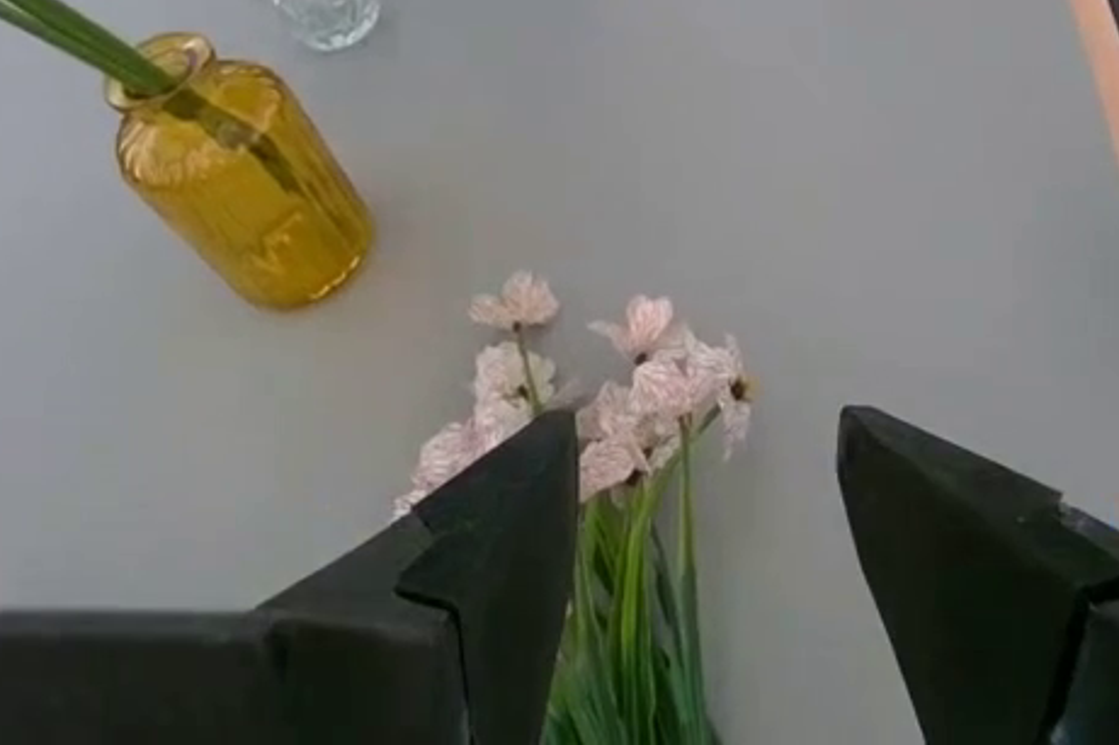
Roughly how long would you say the vase at pixel column 226, row 161 is?
8.8cm

depth of the vase at pixel column 226, row 161
25.4cm

check: width of the vase at pixel column 226, row 161 < 4cm? Write 1 for yes and 0 for no.
0

